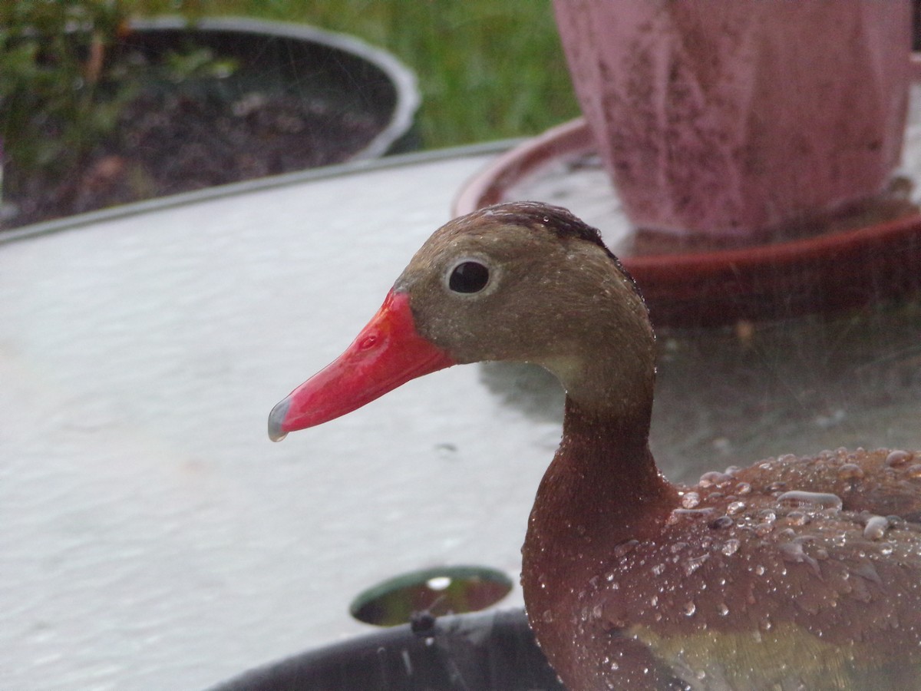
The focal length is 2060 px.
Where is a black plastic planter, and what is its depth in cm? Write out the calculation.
Position in the image: (302, 69)
Opposite edges: (139, 19), (418, 105)
Size in pixels = √((418 − 139)² + (105 − 19)²) = 292 px
Physical size ≈ 21.0 cm
Distance from the camera = focal length × physical size ÷ size in pixels = 2060 × 21.0 ÷ 292 = 148.2 cm
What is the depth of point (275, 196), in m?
1.001
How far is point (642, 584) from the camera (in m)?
0.519
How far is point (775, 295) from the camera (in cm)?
75.5
